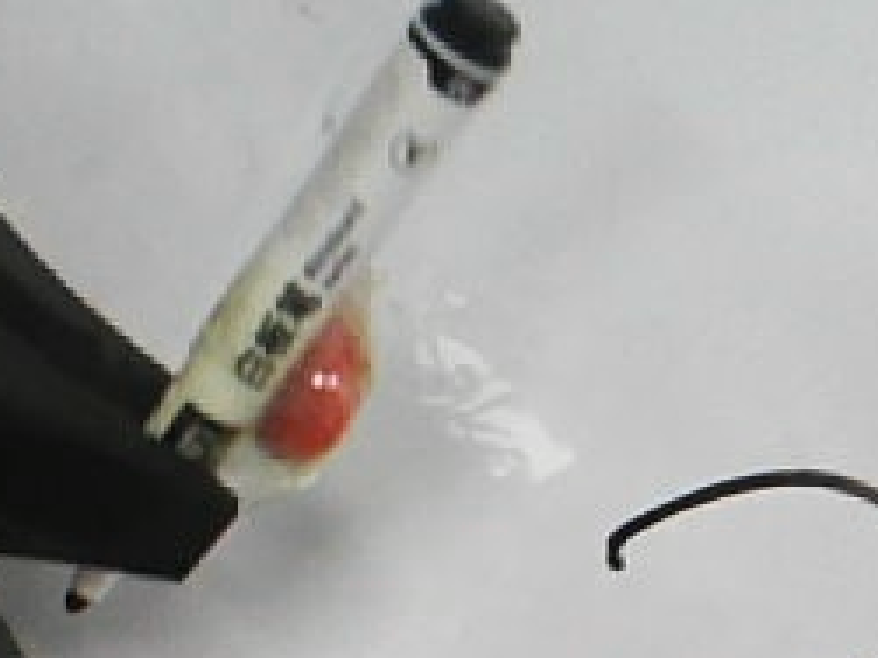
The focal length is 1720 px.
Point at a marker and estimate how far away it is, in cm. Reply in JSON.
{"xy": [456, 54], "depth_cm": 23.3}
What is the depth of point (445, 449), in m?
0.345
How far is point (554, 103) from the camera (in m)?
0.351
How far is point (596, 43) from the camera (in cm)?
34.9
